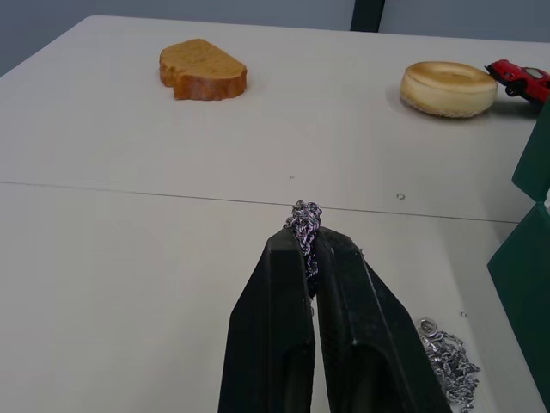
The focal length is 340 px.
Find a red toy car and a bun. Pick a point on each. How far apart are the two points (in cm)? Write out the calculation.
Red toy car: at (518, 78), depth ≈ 32.5 cm
Bun: at (448, 87), depth ≈ 32.4 cm
Difference across the image ≈ 7.0 cm
Depth difference = 32.5 - 32.4 = 0.1 cm
Straight-line distance = sqrt(difference across the image^2 + depth difference^2) = sqrt(7.0^2 + 0.1^2) = 7.0 cm
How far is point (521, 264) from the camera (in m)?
0.187
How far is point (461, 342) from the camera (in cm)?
18.2
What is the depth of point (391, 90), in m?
0.390
